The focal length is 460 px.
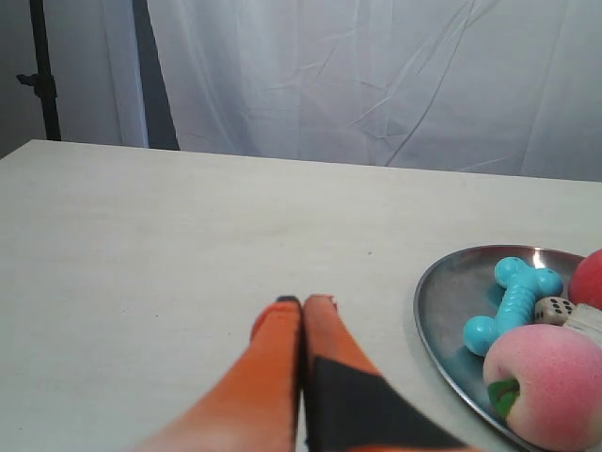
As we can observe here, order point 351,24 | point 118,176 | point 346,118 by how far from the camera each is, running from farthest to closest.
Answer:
1. point 346,118
2. point 351,24
3. point 118,176

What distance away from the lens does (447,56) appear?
719 millimetres

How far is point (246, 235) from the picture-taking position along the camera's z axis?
1.652 ft

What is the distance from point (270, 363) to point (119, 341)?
315 millimetres

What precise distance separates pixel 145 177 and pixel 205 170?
80 mm

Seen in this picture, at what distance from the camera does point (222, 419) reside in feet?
0.216

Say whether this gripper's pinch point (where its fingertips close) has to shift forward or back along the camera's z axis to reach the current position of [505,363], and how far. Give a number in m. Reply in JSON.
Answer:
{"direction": "forward", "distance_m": 0.175}

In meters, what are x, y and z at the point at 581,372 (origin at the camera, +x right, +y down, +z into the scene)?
(0.161, 0.095, 0.267)

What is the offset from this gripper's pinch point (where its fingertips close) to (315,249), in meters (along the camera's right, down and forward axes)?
(0.015, 0.015, 0.367)

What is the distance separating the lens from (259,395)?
2.86 inches

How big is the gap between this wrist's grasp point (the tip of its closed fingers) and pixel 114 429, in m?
0.234

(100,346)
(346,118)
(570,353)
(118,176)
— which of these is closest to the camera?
(570,353)

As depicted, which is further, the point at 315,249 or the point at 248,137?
the point at 248,137

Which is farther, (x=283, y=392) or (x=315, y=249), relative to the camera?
(x=315, y=249)

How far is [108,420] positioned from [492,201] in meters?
0.512

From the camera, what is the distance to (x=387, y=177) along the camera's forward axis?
2.179ft

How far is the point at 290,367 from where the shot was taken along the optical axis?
0.083 metres

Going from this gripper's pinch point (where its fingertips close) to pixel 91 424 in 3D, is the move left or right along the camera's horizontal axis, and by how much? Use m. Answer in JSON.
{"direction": "left", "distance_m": 0.132}

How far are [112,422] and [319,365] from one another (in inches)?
10.57

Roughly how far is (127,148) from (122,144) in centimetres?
15.3

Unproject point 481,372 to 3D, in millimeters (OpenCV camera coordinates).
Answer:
(135, 124, 346)

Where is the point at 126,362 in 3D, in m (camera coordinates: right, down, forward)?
(-0.126, 0.114, 0.340)

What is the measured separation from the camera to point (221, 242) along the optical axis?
48.7 cm

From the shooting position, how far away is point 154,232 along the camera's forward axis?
499mm

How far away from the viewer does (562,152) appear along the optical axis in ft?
2.581

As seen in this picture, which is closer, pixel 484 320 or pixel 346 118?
pixel 484 320

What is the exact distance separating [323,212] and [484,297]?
209 mm
